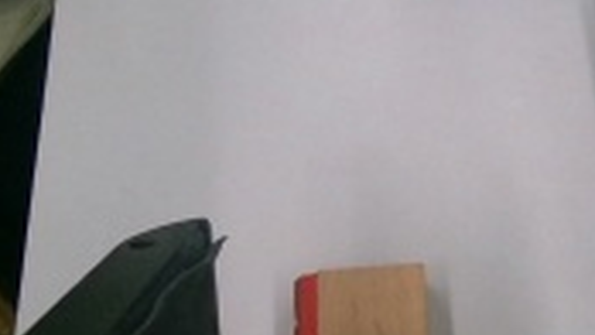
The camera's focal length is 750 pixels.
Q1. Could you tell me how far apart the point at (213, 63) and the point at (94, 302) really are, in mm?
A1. 109 mm

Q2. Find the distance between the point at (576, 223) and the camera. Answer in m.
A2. 0.147 m

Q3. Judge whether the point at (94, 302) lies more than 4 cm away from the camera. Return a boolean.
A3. true

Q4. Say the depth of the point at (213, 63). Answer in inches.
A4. 7.0 in

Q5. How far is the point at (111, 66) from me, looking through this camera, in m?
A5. 0.181 m

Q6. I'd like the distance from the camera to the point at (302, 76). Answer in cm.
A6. 17.2 cm

